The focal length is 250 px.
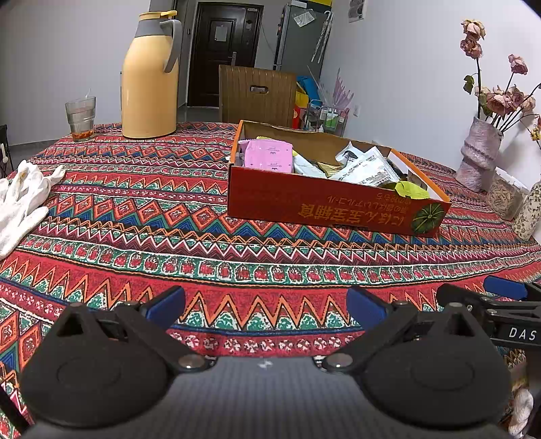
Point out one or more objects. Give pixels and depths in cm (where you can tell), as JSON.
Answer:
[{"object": "yellow thermos jug", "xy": [150, 78], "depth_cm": 43.8}, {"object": "glass", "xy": [81, 117]}, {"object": "red cardboard box", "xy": [325, 206], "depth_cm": 30.2}]

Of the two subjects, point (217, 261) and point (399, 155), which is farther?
point (399, 155)

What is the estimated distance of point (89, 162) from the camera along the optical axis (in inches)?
15.32

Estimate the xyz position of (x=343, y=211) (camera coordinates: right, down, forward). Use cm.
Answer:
(9.6, -1.7, 30.8)

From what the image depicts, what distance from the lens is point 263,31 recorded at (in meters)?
3.563

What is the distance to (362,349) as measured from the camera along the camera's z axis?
6.5cm

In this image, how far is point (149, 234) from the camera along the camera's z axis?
0.865 ft

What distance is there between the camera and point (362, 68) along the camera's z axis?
1645mm

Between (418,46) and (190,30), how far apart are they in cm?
403.5

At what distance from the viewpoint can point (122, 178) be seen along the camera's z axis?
35.7cm

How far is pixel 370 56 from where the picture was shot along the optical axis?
1.495 metres

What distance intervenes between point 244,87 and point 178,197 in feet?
3.121

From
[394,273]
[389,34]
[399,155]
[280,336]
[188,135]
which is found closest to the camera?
[280,336]

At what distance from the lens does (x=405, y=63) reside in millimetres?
1111

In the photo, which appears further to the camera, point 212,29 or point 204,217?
point 212,29

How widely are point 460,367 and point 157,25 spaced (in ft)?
2.152

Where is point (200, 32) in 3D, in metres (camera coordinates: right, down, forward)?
(-1.193, -3.495, 3.463)

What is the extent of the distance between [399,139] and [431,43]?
24.75 inches
